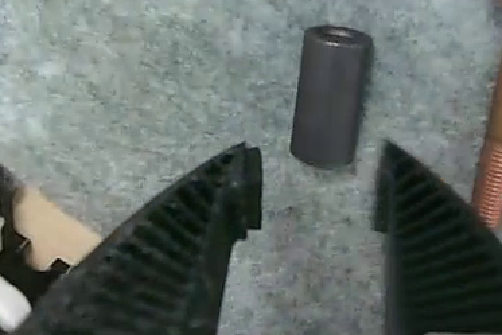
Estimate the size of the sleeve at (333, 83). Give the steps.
Actual size: about 3.8 cm
Opposite edges: (323, 168), (340, 27)
Size in pixels = sqrt((340 - 323)^2 + (168 - 27)^2) = 142 px
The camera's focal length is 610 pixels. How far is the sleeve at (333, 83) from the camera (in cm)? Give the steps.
Depth = focal length * actual size / size in pixels = 610 * 3.8 / 142 = 16.3 cm
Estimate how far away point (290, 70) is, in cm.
16.7
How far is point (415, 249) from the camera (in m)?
0.101
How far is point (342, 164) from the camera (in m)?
0.165
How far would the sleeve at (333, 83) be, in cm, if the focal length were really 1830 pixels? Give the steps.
Depth = focal length * actual size / size in pixels = 1830 * 3.8 / 142 = 49.0 cm
